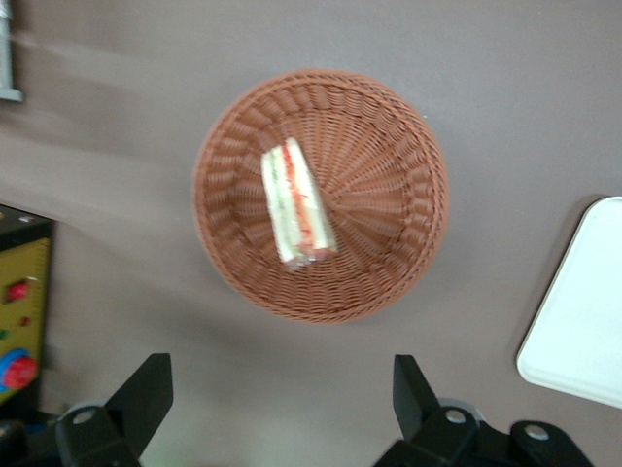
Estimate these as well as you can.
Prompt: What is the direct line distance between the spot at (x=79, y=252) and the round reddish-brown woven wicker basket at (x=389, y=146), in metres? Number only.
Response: 0.454

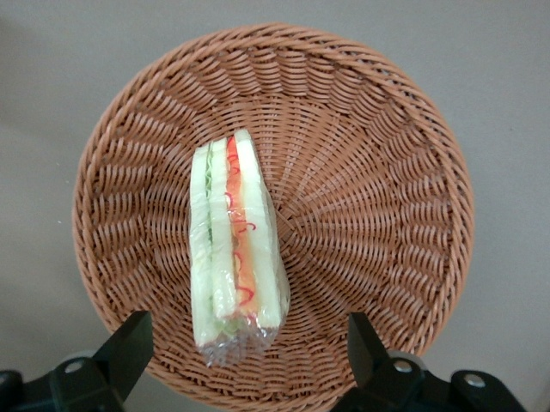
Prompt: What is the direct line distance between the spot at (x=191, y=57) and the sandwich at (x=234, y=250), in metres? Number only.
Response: 0.133

